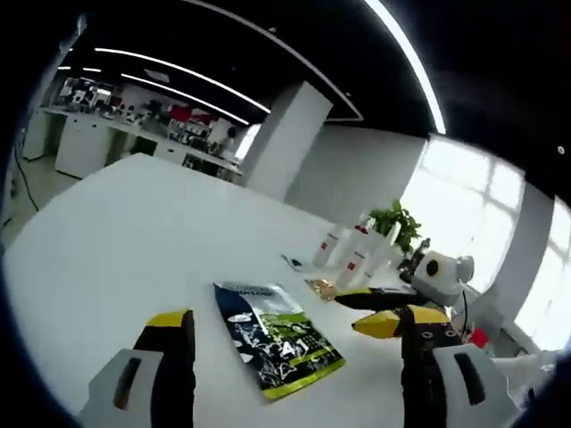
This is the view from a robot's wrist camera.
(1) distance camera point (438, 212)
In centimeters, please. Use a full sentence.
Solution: The depth of point (438, 212) is 186.7 cm.
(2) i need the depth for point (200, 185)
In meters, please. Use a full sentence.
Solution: In this image, the depth of point (200, 185) is roughly 0.646 m.
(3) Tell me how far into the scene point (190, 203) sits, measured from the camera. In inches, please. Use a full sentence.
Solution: The distance from the camera to point (190, 203) is 16.9 in.
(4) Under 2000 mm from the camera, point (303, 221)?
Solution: yes
